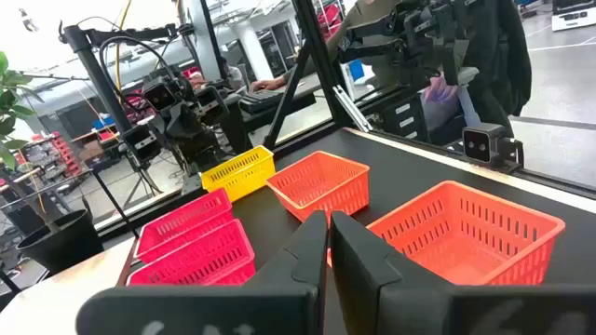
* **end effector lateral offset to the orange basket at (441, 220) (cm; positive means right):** +15.3
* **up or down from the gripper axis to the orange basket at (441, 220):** down
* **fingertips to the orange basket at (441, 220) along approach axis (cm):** 21.3
